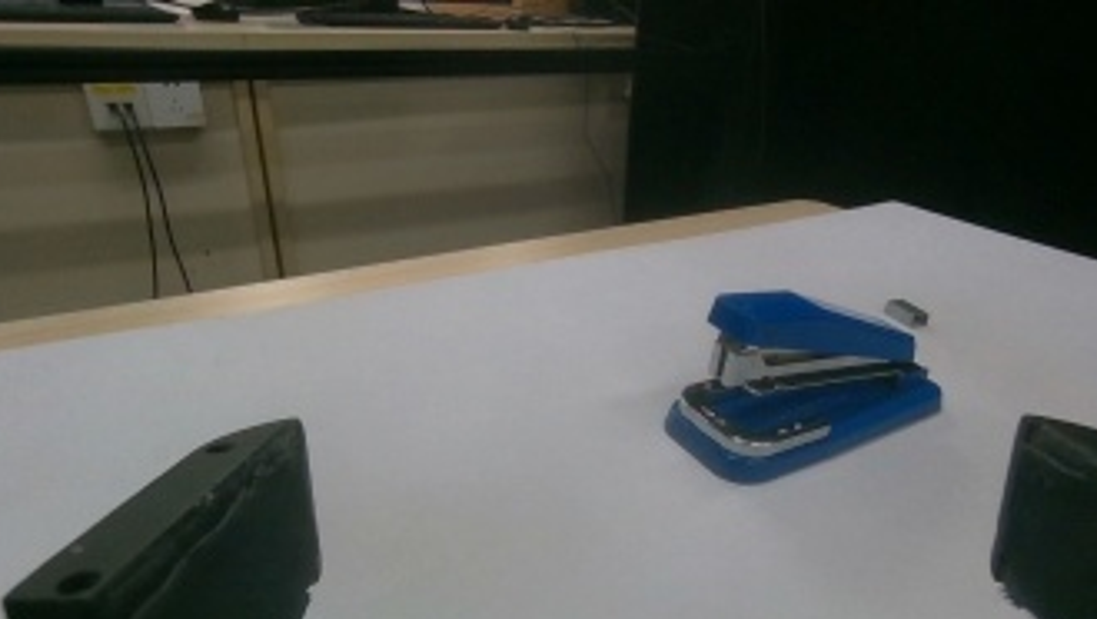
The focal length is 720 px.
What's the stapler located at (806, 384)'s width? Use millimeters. 73 mm
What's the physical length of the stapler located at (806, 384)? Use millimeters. 111 mm
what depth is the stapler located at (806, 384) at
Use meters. 0.30 m
